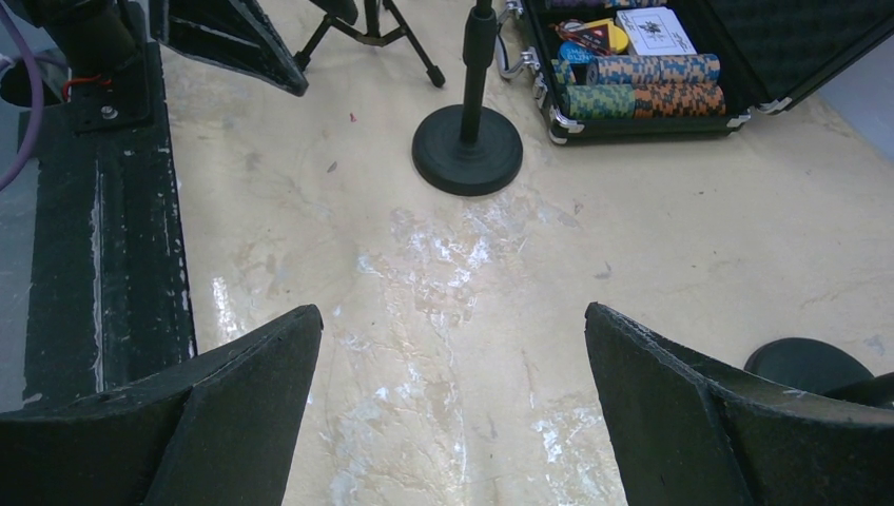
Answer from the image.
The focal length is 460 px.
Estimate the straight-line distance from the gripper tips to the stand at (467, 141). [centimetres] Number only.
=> 32.1
